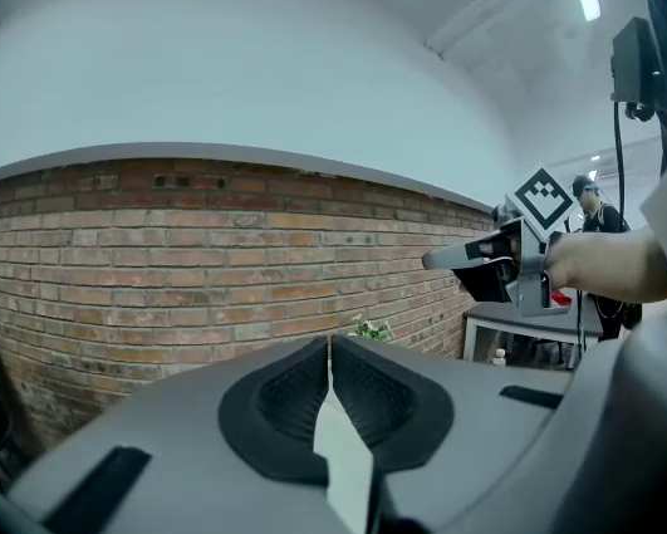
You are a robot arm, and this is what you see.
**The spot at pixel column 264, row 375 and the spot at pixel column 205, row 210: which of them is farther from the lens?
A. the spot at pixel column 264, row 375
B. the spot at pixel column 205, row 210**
B. the spot at pixel column 205, row 210

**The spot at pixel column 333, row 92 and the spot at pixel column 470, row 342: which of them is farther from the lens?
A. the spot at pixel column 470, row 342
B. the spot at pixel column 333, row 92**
A. the spot at pixel column 470, row 342

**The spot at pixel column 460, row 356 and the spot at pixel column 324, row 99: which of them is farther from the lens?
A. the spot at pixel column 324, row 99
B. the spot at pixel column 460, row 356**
B. the spot at pixel column 460, row 356

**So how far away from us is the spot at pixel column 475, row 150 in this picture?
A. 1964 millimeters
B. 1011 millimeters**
B. 1011 millimeters

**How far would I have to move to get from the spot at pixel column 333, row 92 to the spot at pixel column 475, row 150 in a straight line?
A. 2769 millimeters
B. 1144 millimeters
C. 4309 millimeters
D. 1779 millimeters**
B. 1144 millimeters

